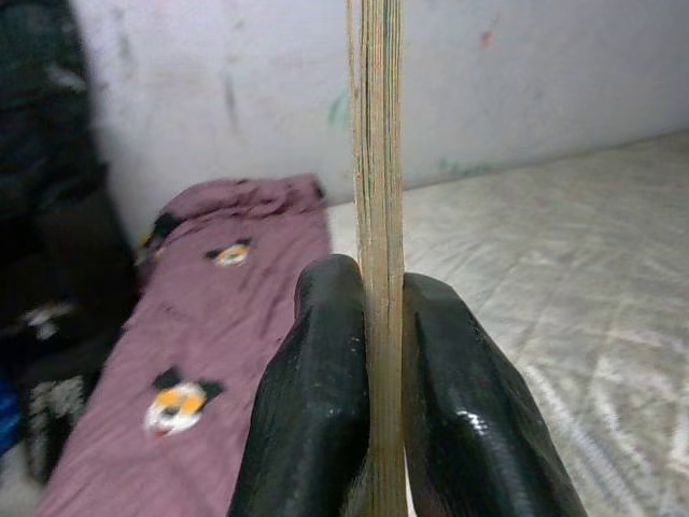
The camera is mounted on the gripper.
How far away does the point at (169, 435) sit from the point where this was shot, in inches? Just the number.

22.9

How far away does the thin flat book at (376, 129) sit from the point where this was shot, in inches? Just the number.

3.3

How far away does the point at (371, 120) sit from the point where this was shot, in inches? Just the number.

3.3

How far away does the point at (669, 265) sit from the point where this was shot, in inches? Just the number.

29.6

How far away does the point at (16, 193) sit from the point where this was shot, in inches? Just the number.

32.4

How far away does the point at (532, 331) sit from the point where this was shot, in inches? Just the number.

26.0

